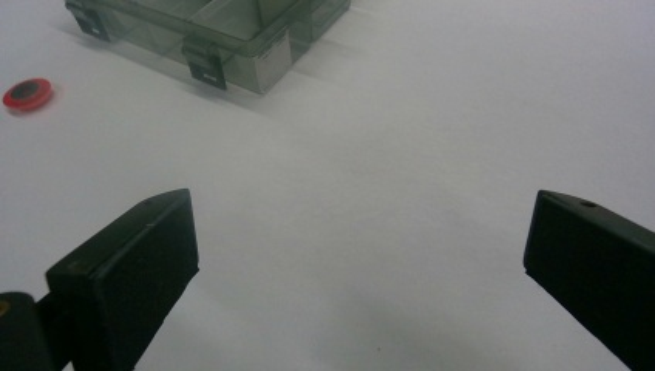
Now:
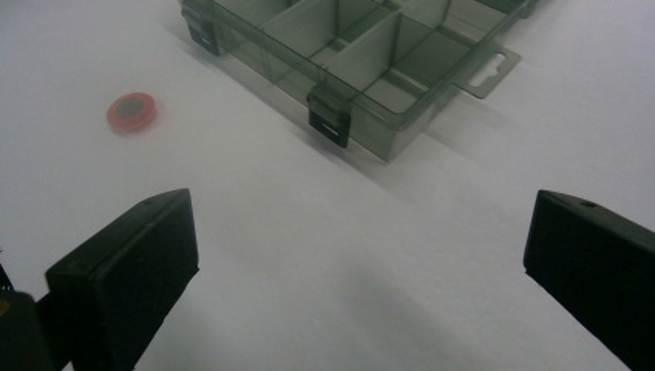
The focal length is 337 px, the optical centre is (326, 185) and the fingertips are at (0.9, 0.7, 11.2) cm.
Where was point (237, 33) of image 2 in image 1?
[116, 12]
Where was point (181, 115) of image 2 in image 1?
[78, 91]
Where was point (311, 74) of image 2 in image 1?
[179, 29]
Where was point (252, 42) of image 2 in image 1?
[131, 16]
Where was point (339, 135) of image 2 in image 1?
[217, 80]
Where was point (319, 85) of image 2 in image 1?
[187, 37]
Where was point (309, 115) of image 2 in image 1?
[190, 69]
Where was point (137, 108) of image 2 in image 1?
[33, 90]
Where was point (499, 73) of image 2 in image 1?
[332, 7]
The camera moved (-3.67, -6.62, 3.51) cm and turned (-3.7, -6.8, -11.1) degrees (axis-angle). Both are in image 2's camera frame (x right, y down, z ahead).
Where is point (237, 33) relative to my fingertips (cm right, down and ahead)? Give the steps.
Same point in image 1: (116, 12)
Lens distortion: small
Without the rotation = (116, 12) rotated by (3.7, 6.8, 11.1) degrees = (198, -38)
Disparity in y = -38 - 33 = -71 px
Pixels from centre = -38 - 185 = -223 px
Depth = (focal length * move down - pixels from centre * move ahead) / disparity = (337 * (-6.62) - (-223) * 3.51) / (-71) = (-2230.94 - (-782.73)) / (-71) = -1448.21 / (-71) = 20.4 cm
Right of the camera = (x - centre x) * depth / focal length = (237 - 326) * 20.4 / 337 = -5.4 cm
Down from the camera = (y - centre y) * depth / focal length = (33 - 185) * 20.4 / 337 = -9.2 cm
Offset = (right, down, depth) - fingertips = (-5.4, -9.2, 20.4) - (0.9, 0.7, 11.2) = (-6.3, -9.9, 9.2) cm
Between the fingers? no
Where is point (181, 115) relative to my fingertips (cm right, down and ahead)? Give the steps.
Same point in image 1: (78, 91)
Lens distortion: small
Without the rotation = (78, 91) rotated by (3.7, 6.8, 11.1) degrees = (153, 35)
Disparity in y = 35 - 115 = -80 px
Pixels from centre = 35 - 185 = -150 px
Depth = (focal length * move down - pixels from centre * move ahead) / disparity = (337 * (-6.62) - (-150) * 3.51) / (-80) = (-2230.94 - (-526.5)) / (-80) = -1704.44 / (-80) = 21.3 cm
Right of the camera = (x - centre x) * depth / focal length = (181 - 326) * 21.3 / 337 = -9.2 cm
Down from the camera = (y - centre y) * depth / focal length = (115 - 185) * 21.3 / 337 = -4.4 cm
Offset = (right, down, depth) - fingertips = (-9.2, -4.4, 21.3) - (0.9, 0.7, 11.2) = (-10.1, -5.1, 10.1) cm
Between the fingers? no
